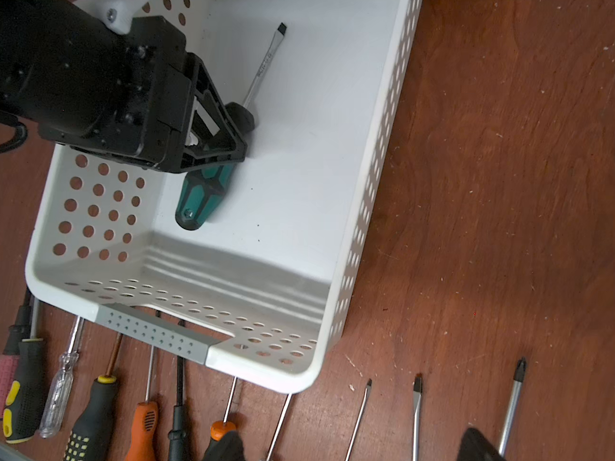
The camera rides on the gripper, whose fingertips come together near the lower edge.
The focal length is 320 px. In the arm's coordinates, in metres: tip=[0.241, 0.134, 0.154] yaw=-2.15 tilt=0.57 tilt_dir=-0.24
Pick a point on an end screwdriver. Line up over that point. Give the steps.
End screwdriver: at (24, 401)
Spot straight below the gripper: (391, 353)
Offset right in the picture ≈ -0.323 m
Offset up in the picture ≈ -0.047 m
Picture right, in the arm's axes = (cos(yaw), sin(yaw)) = (cos(-2.15), sin(-2.15)) = (-0.547, -0.837)
Picture up, in the arm's axes = (-sin(yaw), cos(yaw)) = (0.837, -0.547)
Move = offset right * picture right + offset up * picture up = -0.323 * (-0.547, -0.837) + (-0.047) * (0.837, -0.547) = (0.137, 0.296) m
Goal = tip + move = (0.241, 0.134) + (0.137, 0.296) = (0.378, 0.430) m
Length of the move = sqrt(0.137^2 + 0.296^2) = 0.326 m
Lined up before the move (within 0.02 m)? 0.326 >= 0.02, so no
